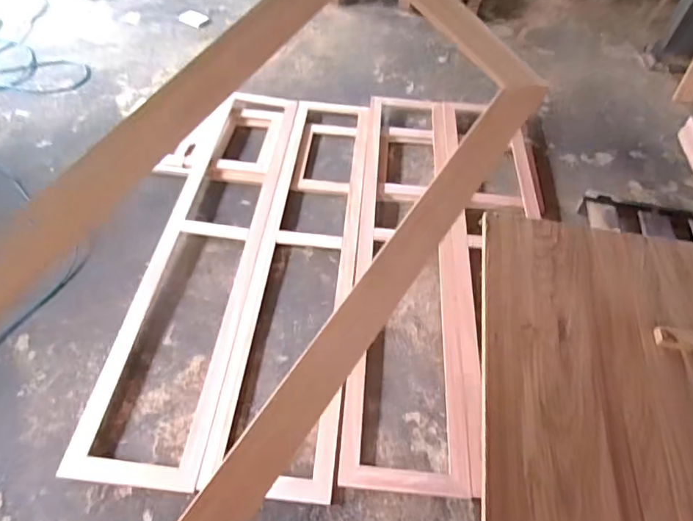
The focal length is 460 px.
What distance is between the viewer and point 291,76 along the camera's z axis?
264.1cm

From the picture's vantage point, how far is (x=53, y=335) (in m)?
1.556

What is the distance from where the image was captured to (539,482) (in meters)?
0.537

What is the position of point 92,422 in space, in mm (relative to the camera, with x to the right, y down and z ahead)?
(-763, 486, 1373)

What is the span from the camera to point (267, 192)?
6.564ft

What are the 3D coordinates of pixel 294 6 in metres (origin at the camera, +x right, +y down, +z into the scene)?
(-0.069, -0.336, 0.622)

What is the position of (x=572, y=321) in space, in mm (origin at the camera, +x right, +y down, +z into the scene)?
(337, 91, 686)

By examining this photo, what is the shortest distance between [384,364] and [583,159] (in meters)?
1.520

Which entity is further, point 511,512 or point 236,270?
point 236,270

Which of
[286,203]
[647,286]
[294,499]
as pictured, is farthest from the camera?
[286,203]

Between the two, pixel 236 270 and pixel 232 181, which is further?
pixel 232 181

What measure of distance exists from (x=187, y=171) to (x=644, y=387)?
74.64 inches

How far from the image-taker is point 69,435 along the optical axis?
1.347 m

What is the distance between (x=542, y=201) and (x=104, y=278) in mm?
1830

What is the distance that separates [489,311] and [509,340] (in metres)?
0.055

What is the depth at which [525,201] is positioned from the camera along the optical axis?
6.680 feet

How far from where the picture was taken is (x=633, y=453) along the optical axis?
567 millimetres

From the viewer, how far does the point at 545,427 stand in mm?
581

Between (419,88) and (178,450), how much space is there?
218.9 cm

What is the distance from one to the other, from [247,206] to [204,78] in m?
1.474

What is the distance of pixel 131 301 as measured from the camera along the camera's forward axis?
165.8cm

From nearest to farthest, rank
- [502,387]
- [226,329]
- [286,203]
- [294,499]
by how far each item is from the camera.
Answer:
[502,387]
[294,499]
[226,329]
[286,203]
